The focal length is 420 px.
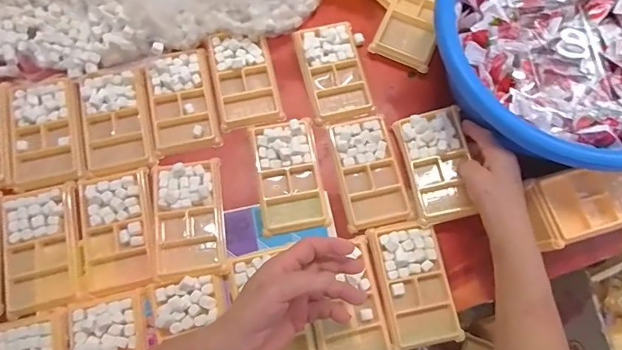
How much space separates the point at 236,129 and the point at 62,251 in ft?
0.790

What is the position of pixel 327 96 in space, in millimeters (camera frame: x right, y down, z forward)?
(22, -101, 536)

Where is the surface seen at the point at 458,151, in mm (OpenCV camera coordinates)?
(174, -28, 491)

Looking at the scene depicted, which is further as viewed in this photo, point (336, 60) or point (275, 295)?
point (336, 60)

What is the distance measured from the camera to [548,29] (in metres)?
0.487

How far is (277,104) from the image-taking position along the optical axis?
0.526m

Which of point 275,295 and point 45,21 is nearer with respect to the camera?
point 275,295

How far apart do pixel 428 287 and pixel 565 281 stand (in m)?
0.315

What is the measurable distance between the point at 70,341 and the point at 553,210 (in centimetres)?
53.7

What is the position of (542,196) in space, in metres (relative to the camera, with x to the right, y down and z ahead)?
(0.260, 0.024, 0.463)

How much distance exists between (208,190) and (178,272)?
0.313 feet

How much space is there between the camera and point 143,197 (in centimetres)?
48.5

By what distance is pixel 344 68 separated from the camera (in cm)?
54.6

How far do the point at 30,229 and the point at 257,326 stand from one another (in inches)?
12.18

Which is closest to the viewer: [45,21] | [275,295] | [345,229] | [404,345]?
[275,295]

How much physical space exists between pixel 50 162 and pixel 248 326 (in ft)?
1.111

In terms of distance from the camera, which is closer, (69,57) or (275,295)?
(275,295)

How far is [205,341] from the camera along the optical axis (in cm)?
33.1

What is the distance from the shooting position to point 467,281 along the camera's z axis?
0.478 metres

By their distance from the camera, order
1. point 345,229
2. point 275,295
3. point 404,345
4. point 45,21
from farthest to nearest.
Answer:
point 45,21, point 345,229, point 404,345, point 275,295

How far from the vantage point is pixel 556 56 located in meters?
0.481

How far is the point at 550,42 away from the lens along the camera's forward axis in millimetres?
485

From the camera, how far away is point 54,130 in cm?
50.8
